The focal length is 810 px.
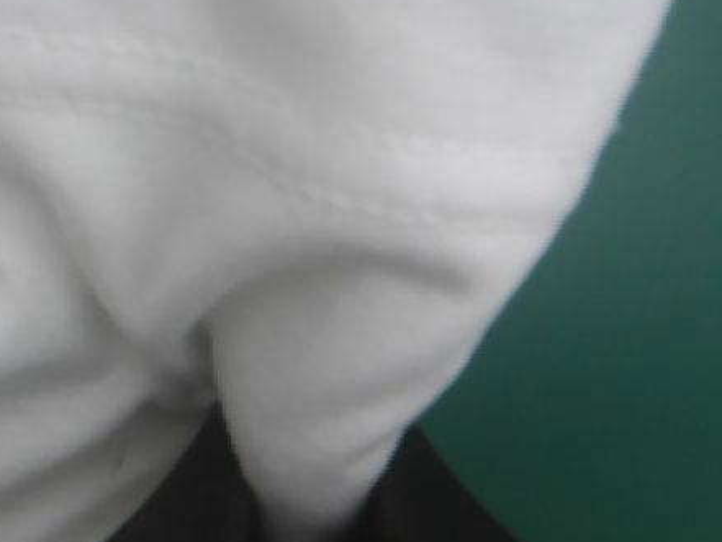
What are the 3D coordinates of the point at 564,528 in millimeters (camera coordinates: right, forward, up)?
(40, 169, -51)

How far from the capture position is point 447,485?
91 millimetres

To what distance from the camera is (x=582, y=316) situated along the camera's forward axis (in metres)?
0.155

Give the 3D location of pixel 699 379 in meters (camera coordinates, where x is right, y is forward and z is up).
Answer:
(0.065, 0.163, -0.020)

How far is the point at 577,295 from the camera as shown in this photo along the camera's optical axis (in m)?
0.154

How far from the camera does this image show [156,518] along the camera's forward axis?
82 millimetres

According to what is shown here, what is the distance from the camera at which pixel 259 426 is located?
9.2 cm

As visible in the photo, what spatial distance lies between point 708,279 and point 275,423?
100 millimetres

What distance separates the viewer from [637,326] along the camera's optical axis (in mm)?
158

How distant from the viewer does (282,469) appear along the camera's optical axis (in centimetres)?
9.2

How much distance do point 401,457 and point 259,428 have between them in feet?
0.055

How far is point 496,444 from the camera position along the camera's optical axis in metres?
0.161

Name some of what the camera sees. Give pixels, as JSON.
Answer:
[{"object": "T-shirt", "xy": [190, 200]}]
